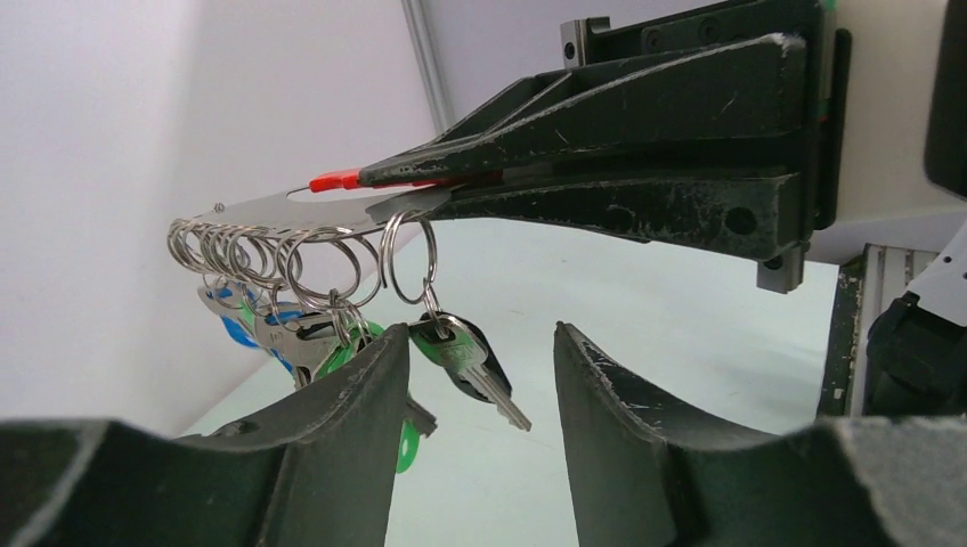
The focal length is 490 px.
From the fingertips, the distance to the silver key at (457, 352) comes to 0.9 centimetres.
